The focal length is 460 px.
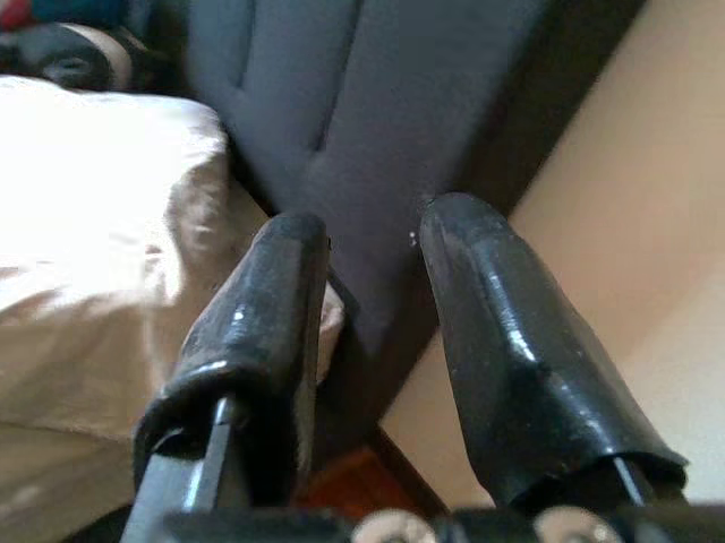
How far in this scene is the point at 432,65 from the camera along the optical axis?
45.7cm

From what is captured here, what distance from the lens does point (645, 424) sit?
6.3 cm

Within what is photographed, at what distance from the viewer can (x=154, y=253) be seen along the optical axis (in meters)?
0.467

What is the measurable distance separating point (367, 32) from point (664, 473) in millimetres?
544

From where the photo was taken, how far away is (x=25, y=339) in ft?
1.332

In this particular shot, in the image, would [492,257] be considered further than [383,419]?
No

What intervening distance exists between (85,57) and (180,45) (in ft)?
0.604

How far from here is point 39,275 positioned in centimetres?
41.3

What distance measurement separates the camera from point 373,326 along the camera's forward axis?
624mm

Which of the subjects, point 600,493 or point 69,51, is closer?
point 600,493

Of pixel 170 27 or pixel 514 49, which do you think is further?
pixel 170 27

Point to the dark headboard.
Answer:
[339, 125]

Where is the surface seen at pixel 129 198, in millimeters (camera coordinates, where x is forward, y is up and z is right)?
(521, 72, -261)

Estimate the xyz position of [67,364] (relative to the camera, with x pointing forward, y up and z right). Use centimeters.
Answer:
(42.5, -9.7, -27.2)

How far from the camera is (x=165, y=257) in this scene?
0.471 m

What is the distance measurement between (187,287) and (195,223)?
10.3 cm

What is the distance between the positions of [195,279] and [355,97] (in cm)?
28.8

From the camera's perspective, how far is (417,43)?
0.468 meters
